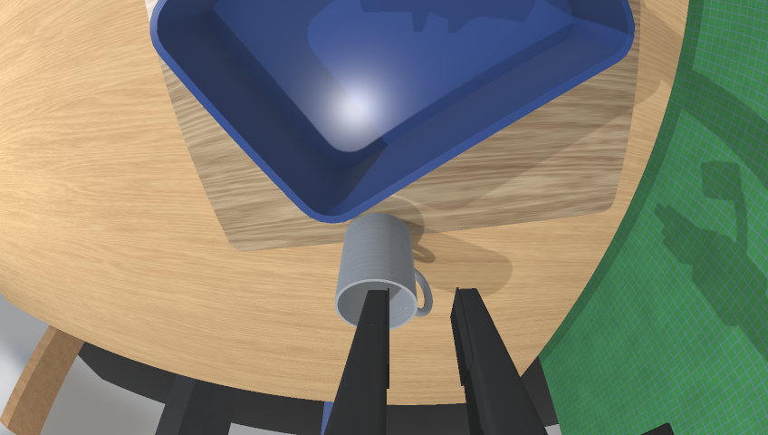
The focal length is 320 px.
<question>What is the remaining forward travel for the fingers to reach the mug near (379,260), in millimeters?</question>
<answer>162 millimeters</answer>
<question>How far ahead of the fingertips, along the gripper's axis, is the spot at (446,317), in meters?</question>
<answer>0.25 meters</answer>
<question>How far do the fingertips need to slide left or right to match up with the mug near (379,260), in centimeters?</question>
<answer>2 centimeters to the left</answer>
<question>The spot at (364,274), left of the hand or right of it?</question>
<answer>left</answer>
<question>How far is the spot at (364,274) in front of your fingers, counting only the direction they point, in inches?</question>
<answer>6 inches</answer>
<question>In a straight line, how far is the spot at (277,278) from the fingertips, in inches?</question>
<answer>15 inches</answer>
